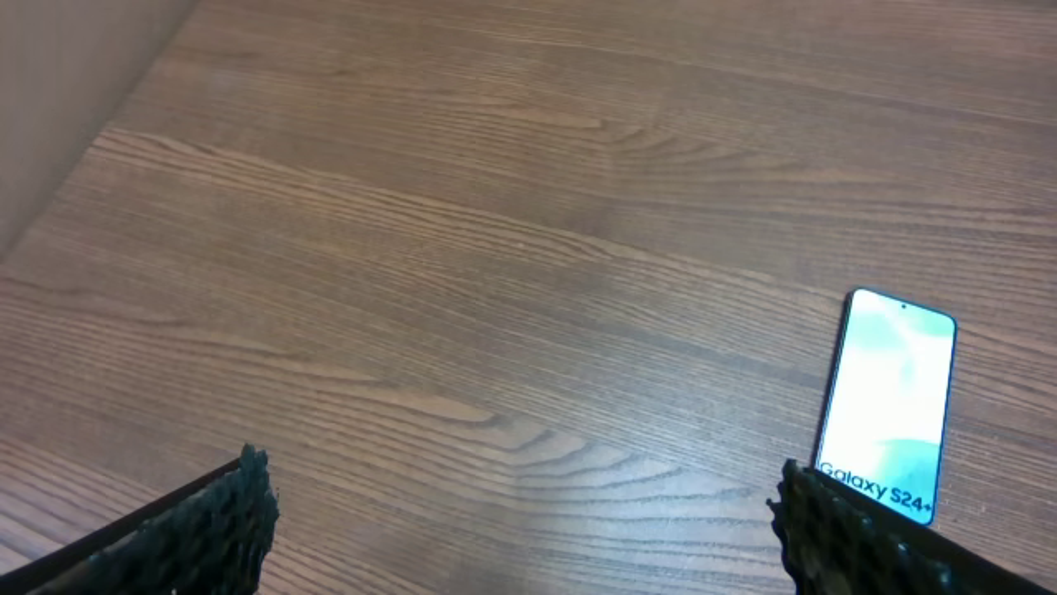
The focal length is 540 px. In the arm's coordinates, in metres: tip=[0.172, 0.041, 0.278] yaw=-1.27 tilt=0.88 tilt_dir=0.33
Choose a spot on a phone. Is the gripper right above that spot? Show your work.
Phone: pixel (879, 452)
Going straight down, the gripper lands at: (537, 525)
Error right in the image ≈ 0.229 m
Error up in the image ≈ 0.047 m
Image right, in the arm's axes = (cos(yaw), sin(yaw)) = (cos(-1.27), sin(-1.27)) = (0.296, -0.955)
Image up, in the arm's axes = (-sin(yaw), cos(yaw)) = (0.955, 0.296)
Move = error right × image right + error up × image up = 0.229 × (0.296, -0.955) + 0.047 × (0.955, 0.296) = (0.113, -0.205) m
New position = tip + move = (0.172, 0.041) + (0.113, -0.205) = (0.285, -0.164) m
Length of the move = √(0.113² + (-0.205)²) = 0.234 m
Lined up (within 0.02 m)? 0.234 ≥ 0.02, so no
